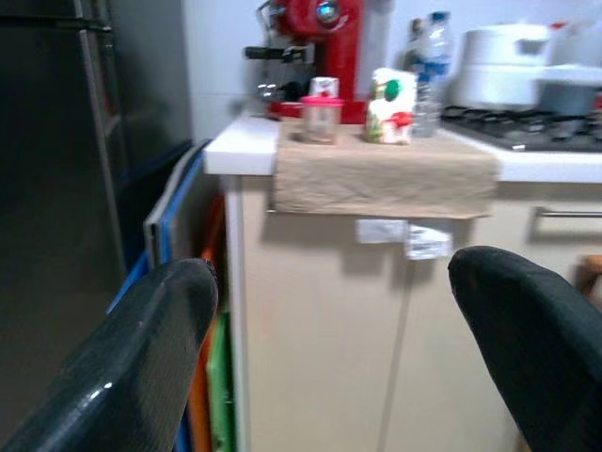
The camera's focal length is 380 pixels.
I need the depth offset of the surface at column 319, row 93 relative to the surface at column 546, row 436, please.
A) 5976 millimetres B) 1273 millimetres C) 2759 millimetres D) 588 millimetres
Answer:
D
If you measured from the camera, how much farther would the surface at column 337, row 43 be than the surface at column 384, row 160?
A) 428 millimetres B) 132 millimetres C) 238 millimetres
Answer:
C
At what distance from the camera does the red coffee machine near column 320, row 42 appear?
A) 455 millimetres B) 147 millimetres C) 258 millimetres D) 800 millimetres
Answer:
D
Depth ordering question: the surface at column 514, row 17 in front of the surface at column 330, row 43 relative to the camera?
A) No B) Yes
Answer:
A
Depth of the surface at column 550, row 15 from the viewer?
A) 936 millimetres B) 430 millimetres C) 4424 millimetres D) 2035 millimetres
Answer:
A
